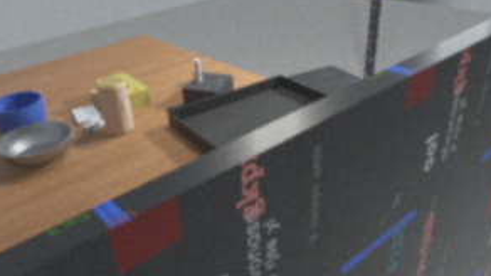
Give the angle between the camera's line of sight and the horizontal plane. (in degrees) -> 29 deg
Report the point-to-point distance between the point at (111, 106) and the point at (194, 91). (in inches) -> 9.0 in
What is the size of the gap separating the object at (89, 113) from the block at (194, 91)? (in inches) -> 8.3 in
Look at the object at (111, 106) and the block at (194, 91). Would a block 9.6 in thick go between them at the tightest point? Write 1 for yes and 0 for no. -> 0
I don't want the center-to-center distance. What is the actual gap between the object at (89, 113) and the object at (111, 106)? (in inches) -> 1.8 in
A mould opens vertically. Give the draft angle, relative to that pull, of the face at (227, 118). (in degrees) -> 90 deg
